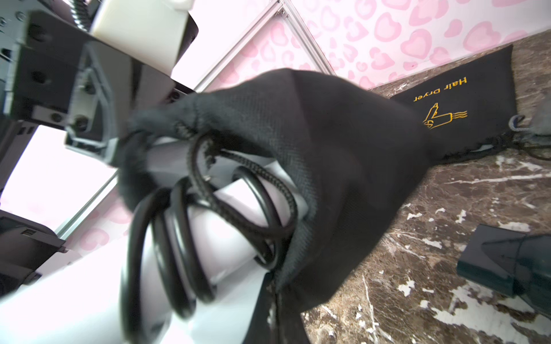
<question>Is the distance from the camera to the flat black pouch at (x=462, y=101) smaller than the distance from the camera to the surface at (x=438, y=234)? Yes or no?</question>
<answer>no</answer>
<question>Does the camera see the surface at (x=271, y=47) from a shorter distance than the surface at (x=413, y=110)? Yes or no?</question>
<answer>no</answer>
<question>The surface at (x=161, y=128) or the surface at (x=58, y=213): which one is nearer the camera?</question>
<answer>the surface at (x=161, y=128)</answer>
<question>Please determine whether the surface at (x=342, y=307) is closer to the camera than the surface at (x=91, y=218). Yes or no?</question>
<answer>yes</answer>
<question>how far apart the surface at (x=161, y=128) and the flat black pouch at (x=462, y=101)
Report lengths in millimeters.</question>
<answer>502 mm</answer>
